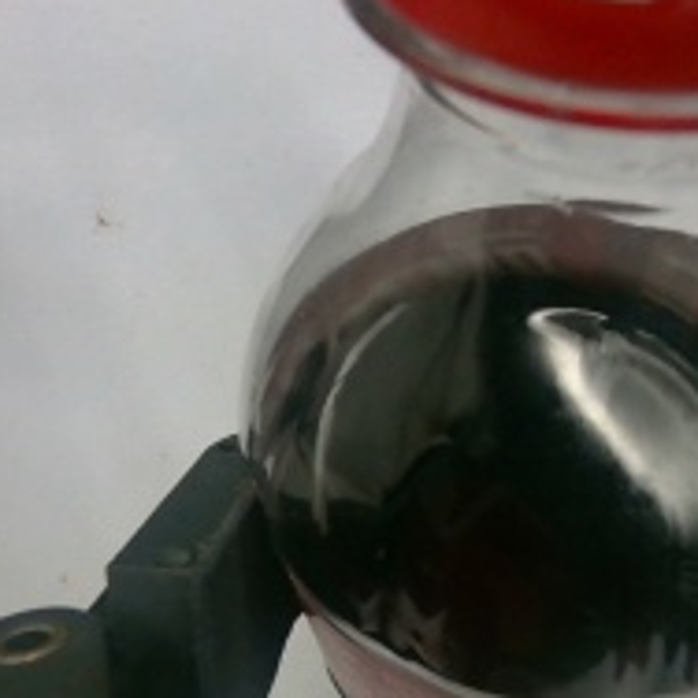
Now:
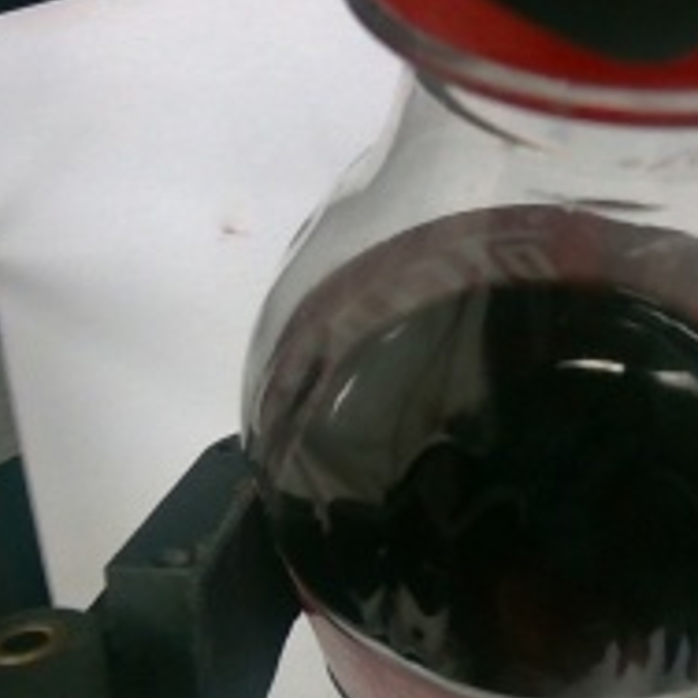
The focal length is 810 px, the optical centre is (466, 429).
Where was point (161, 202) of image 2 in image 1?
[31, 192]
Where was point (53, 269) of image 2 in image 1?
out of view
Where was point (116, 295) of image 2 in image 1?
out of view
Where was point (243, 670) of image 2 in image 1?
on the gripper
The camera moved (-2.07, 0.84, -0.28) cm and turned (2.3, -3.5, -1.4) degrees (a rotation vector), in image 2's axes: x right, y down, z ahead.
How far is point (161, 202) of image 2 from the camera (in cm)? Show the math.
Match in image 1: (31, 192)
Lens distortion: small
Without the rotation = (31, 192) rotated by (-2.3, 3.5, 1.4) degrees = (102, 224)
Disparity in x = 102 - 161 = -59 px
Pixels from centre = 102 - 466 = -364 px
Depth = (focal length * move right - pixels from centre * move ahead) / disparity = (810 * (-2.07) - (-364) * (-0.28)) / (-59) = (-1676.7 - 101.92) / (-59) = -1778.62 / (-59) = 30.1 cm
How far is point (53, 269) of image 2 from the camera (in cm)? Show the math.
Match in image 1: out of view, so can't triangulate
Depth ≈ 27.8 cm
